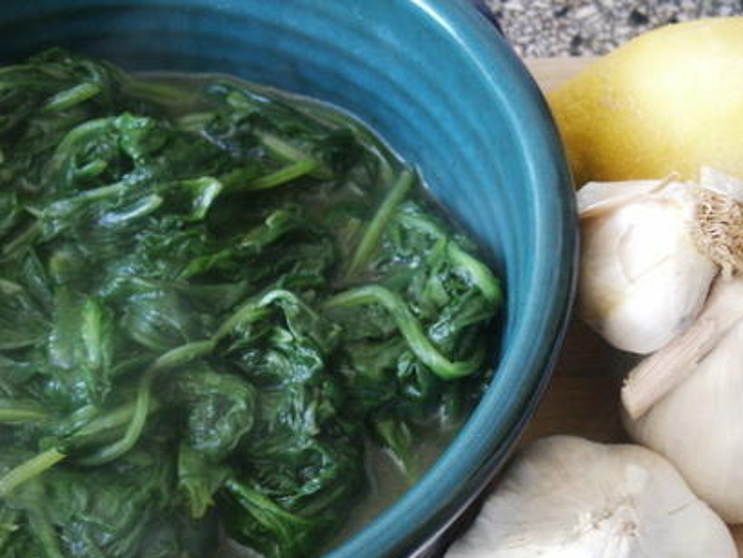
Prompt: What does the spinach stem seen at x=406, y=329 measure across, in centimeters?
Response: 0.5 cm

Prompt: Give me the depth of the spinach stem seen at x=406, y=329. Give it in centimeters.
Response: 35.7 cm

